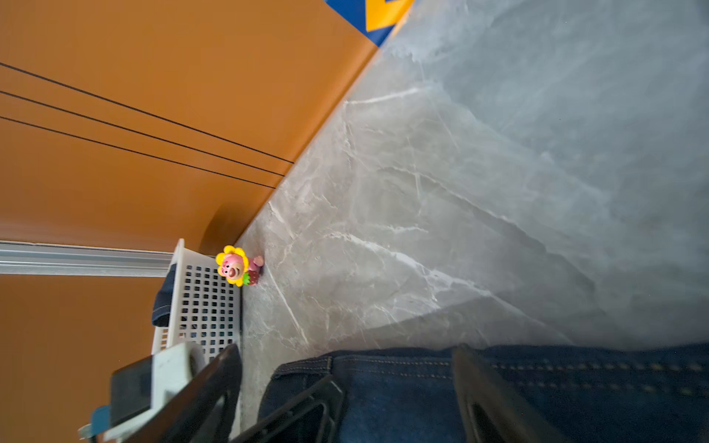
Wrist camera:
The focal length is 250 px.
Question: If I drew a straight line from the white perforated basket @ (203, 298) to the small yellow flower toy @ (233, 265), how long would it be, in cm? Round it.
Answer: around 8 centimeters

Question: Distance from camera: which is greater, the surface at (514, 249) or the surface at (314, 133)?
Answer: the surface at (314, 133)

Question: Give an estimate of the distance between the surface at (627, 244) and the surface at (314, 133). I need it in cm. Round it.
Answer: around 33 centimeters

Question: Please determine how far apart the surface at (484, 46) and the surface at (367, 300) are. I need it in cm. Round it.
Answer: around 18 centimeters

